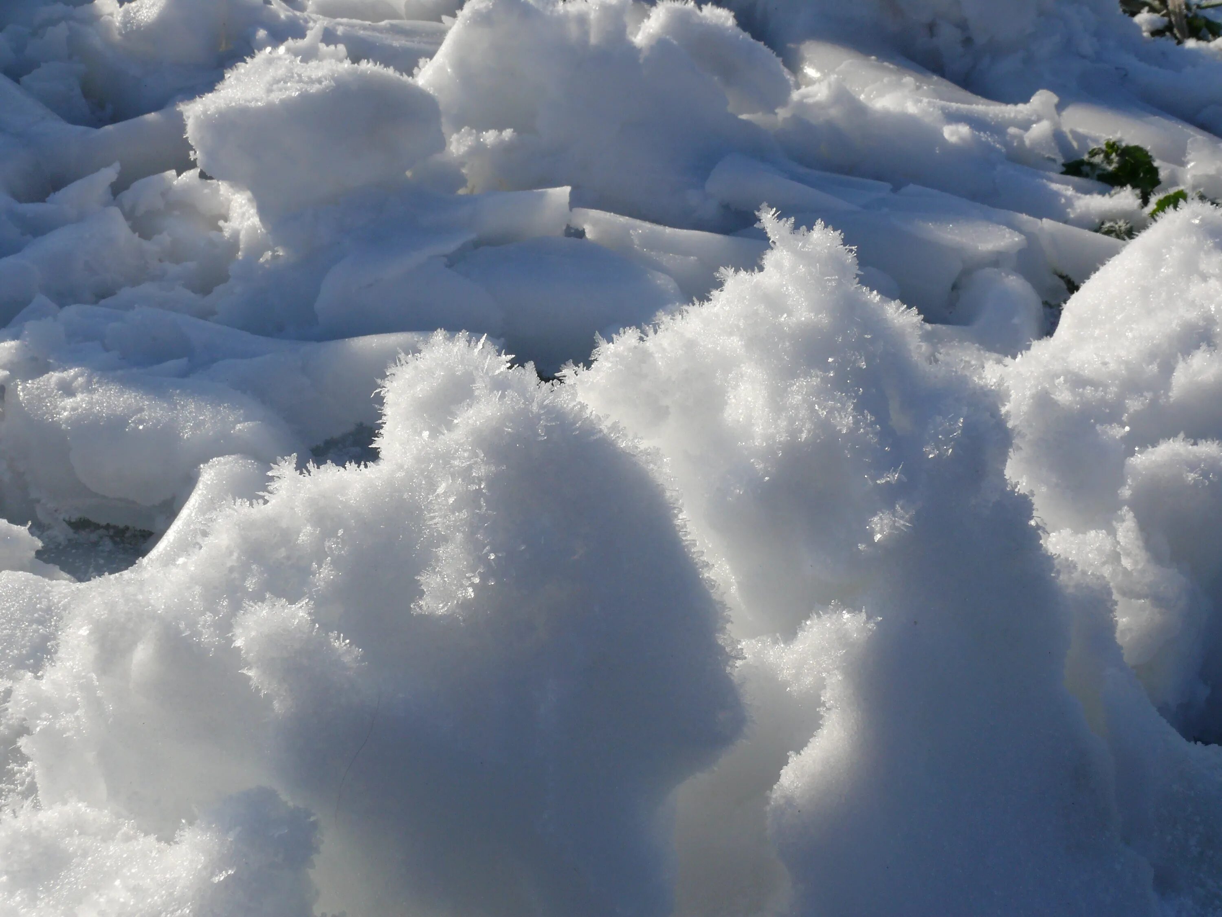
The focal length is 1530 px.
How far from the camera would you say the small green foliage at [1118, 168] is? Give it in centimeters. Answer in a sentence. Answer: Relative to the camera, the small green foliage at [1118, 168] sits at a depth of 79.5 cm.
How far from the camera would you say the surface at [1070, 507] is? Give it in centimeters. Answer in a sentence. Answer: Relative to the camera, the surface at [1070, 507] sits at a depth of 55.0 cm.
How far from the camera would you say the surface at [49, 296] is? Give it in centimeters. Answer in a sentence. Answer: Relative to the camera, the surface at [49, 296] sits at a depth of 68.1 cm.
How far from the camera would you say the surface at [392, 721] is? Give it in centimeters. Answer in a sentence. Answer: Relative to the camera, the surface at [392, 721] sits at a depth of 44.5 cm.
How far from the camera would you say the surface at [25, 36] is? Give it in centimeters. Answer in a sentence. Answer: Relative to the camera, the surface at [25, 36] sits at a depth of 85.3 cm.
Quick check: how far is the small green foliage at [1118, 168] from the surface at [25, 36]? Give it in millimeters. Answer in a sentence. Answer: The distance of the small green foliage at [1118, 168] from the surface at [25, 36] is about 597 mm.
